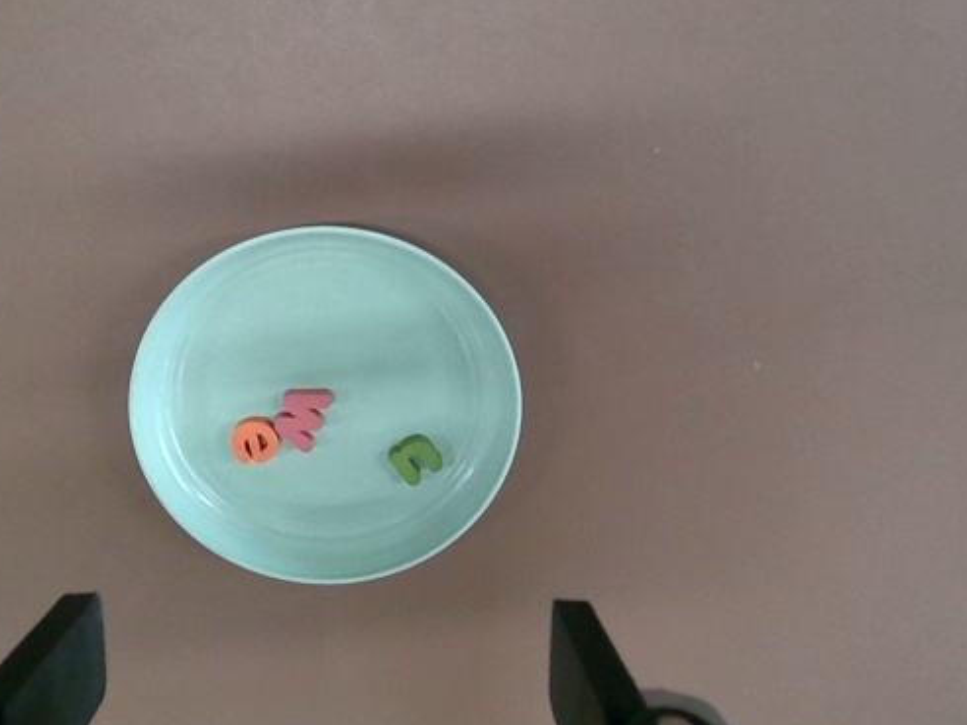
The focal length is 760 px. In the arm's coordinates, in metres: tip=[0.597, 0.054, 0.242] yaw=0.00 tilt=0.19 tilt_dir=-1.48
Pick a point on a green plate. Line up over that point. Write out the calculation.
Green plate: at (205, 492)
Spot straight below the gripper: (350, 316)
Offset right in the picture ≈ -0.081 m
Offset up in the picture ≈ -0.097 m
Picture right, in the arm's axes = (cos(yaw), sin(yaw)) = (cos(0.00), sin(0.00)) = (1.000, 0.000)
Picture up, in the arm's axes = (-sin(yaw), cos(yaw)) = (0.000, 1.000)
Move = offset right × picture right + offset up × picture up = -0.081 × (1.000, 0.000) + (-0.097) × (0.000, 1.000) = (-0.081, -0.097) m
New position = tip + move = (0.597, 0.054) + (-0.081, -0.097) = (0.516, -0.043) m
Length of the move = √((-0.081)² + (-0.097)²) = 0.126 m
Already lined up (within 0.02 m)? 0.126 ≥ 0.02, so no
